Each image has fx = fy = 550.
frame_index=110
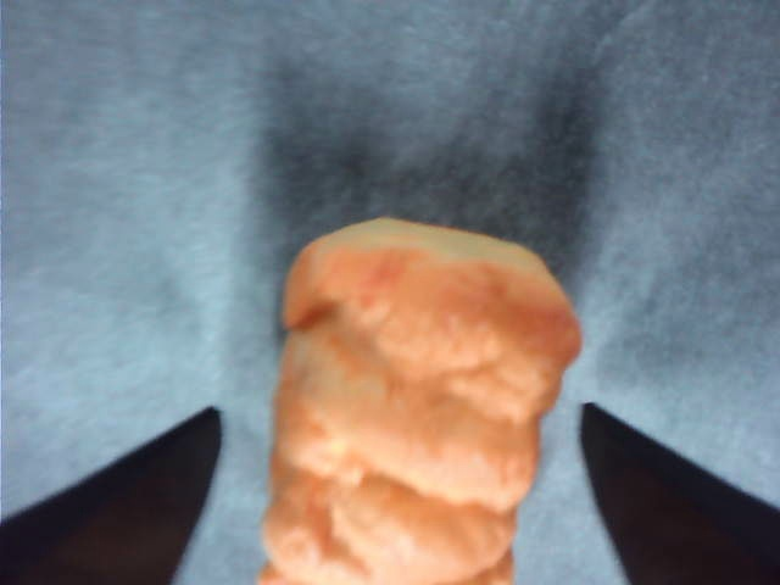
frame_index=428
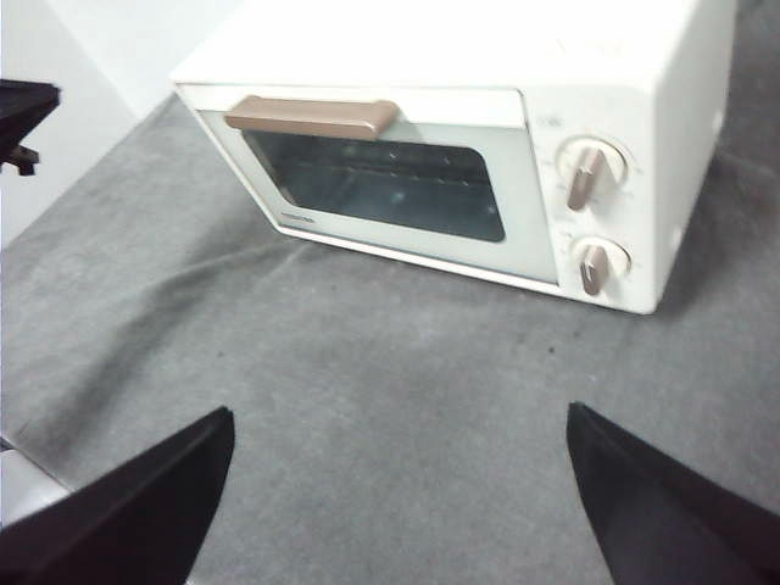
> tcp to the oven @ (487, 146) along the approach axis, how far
0.229 m.
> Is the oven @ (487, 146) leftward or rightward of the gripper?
Right.
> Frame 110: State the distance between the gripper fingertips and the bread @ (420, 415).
0.035 m.
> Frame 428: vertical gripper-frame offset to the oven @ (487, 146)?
Up: 0.034 m.
